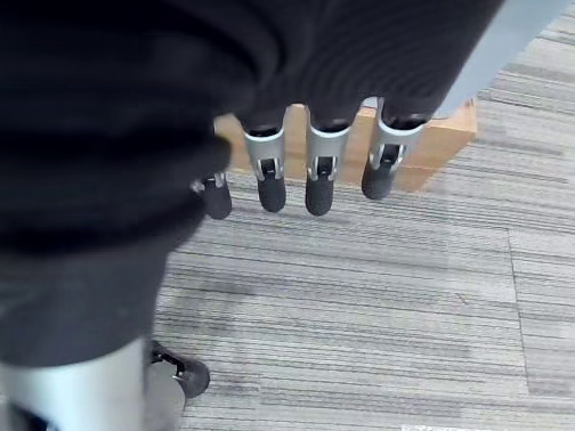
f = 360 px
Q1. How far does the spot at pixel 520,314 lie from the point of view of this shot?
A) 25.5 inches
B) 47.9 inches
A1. A) 25.5 inches

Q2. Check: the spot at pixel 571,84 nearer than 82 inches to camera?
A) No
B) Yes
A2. B) Yes

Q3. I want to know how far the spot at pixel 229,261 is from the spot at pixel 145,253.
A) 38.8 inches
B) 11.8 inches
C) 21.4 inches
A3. C) 21.4 inches

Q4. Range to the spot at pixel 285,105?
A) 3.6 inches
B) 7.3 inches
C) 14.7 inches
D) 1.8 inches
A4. A) 3.6 inches

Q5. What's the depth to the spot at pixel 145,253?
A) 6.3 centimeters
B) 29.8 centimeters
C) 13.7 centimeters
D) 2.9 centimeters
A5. A) 6.3 centimeters

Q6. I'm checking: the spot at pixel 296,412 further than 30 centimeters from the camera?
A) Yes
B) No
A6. A) Yes

